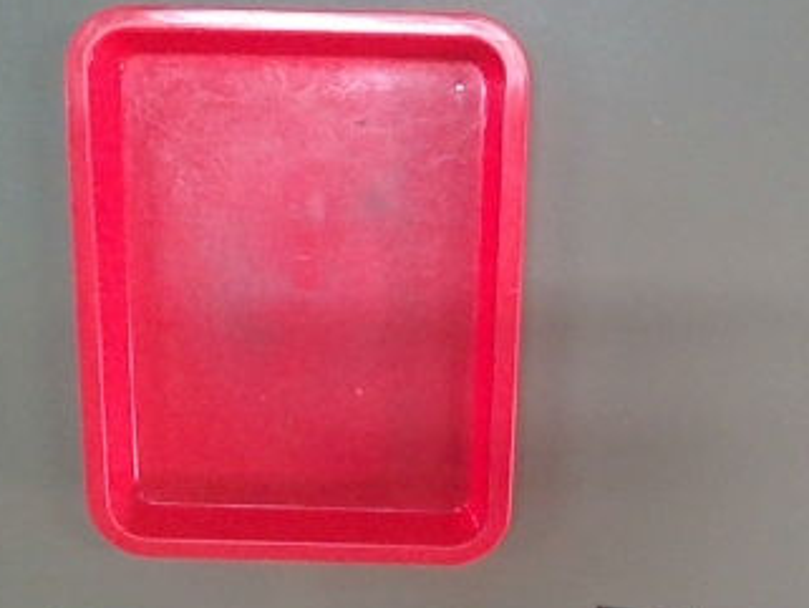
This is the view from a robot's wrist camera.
Q1. Not the length, the width: how wide is the red tray at (301, 182)? Answer in a sentence.
A1. The red tray at (301, 182) has a width of 264 mm.

Q2. How far is the red tray at (301, 182) from where the picture was taken? Answer in a sentence.
A2. The z-distance from the camera to the red tray at (301, 182) is 592 mm.

